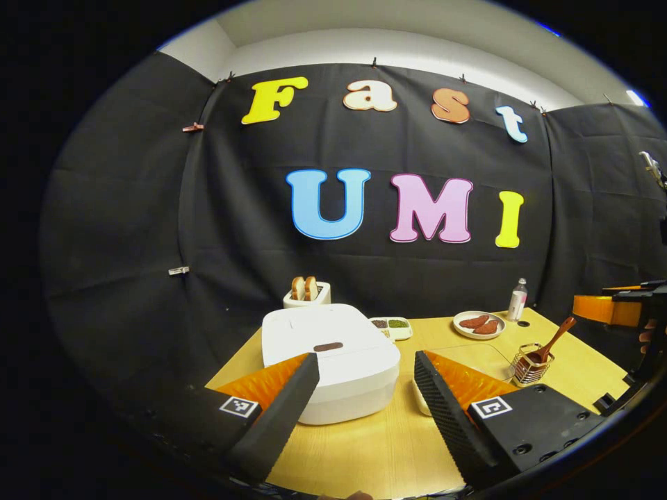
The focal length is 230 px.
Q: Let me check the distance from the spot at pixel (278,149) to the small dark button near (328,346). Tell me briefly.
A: My estimate is 84.3 centimetres.
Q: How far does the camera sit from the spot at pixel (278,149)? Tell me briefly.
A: 82.3 centimetres from the camera.
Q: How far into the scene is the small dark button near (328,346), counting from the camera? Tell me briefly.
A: Its depth is about 35.5 centimetres.
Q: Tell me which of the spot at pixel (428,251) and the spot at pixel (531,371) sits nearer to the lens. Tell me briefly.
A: The nearer one is the spot at pixel (531,371).
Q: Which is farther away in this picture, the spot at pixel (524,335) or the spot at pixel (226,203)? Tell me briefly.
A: Looks like the spot at pixel (226,203).
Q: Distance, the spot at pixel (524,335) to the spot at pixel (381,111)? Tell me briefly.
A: 115.7 centimetres
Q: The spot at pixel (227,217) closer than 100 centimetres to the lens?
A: yes
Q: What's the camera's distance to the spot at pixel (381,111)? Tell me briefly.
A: I'd say 75.2 centimetres.
